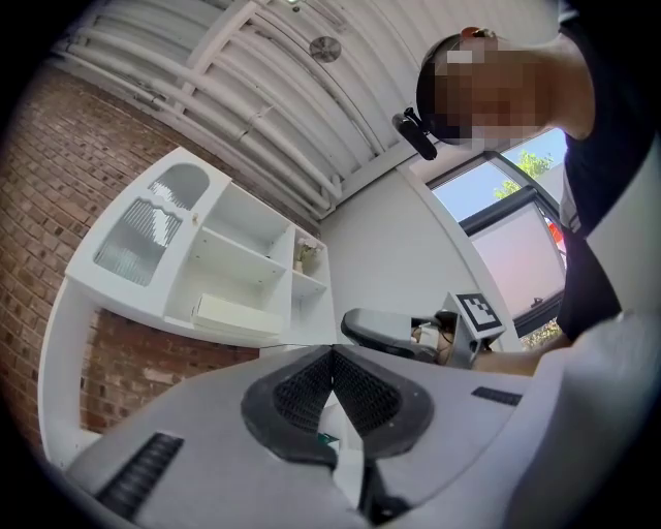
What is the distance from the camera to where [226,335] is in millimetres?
394

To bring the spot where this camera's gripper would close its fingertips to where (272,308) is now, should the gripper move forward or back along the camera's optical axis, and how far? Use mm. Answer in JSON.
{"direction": "forward", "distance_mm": 567}

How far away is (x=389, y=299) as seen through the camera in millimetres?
1017

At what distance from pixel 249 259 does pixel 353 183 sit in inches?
57.70

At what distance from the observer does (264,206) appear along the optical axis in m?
0.795

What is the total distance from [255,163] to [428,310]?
1.729 metres

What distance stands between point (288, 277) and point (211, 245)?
0.361m

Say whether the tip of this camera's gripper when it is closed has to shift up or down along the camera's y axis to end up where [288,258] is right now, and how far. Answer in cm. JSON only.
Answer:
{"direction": "up", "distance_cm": 7.8}

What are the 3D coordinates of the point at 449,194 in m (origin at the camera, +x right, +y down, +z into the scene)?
(1.266, -0.747, 1.373)

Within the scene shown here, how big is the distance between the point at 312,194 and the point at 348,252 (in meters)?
0.667

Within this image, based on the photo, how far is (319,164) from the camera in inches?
63.27

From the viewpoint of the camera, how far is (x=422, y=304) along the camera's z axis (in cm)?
86.8

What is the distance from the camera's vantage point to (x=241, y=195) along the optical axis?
716 millimetres

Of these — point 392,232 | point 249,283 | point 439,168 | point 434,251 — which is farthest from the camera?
point 439,168

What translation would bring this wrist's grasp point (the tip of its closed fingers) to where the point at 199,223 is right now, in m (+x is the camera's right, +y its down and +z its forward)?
(-0.471, -0.193, 0.329)

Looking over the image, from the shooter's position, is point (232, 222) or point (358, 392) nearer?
point (358, 392)

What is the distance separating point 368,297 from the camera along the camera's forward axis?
1128mm

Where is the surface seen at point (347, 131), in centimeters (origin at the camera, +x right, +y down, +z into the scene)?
(15.6, -137.5, 133.4)

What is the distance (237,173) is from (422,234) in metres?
1.645

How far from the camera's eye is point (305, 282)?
2.761ft

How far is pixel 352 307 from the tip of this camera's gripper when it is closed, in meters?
1.111

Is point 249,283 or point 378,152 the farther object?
point 378,152

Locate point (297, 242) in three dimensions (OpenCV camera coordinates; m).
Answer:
(-0.221, -0.138, 0.977)

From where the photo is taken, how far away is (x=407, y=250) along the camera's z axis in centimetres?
108.0

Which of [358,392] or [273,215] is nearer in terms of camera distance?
[358,392]

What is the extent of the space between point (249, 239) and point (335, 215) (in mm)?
1162

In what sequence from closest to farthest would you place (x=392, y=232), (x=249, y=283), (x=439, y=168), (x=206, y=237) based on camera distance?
1. (x=206, y=237)
2. (x=249, y=283)
3. (x=392, y=232)
4. (x=439, y=168)
